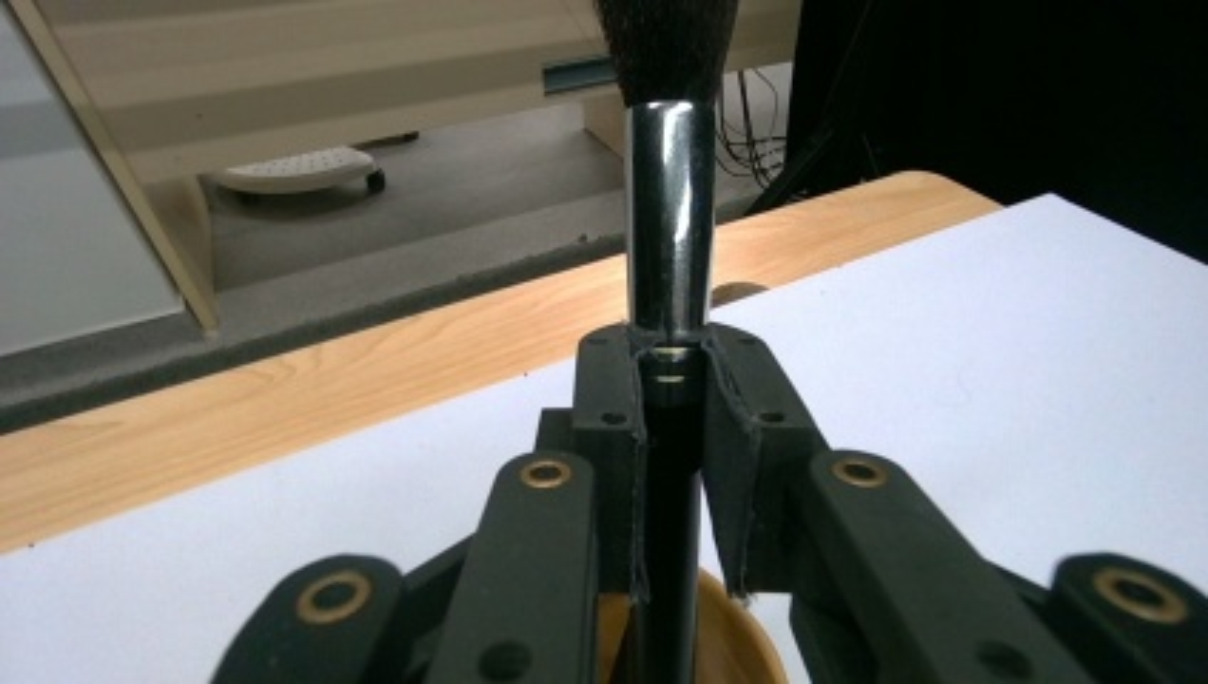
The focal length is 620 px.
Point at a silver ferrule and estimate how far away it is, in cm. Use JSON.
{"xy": [668, 126], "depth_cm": 7.8}
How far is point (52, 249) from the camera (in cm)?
104.4
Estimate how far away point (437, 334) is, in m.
0.353
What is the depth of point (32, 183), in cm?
97.8
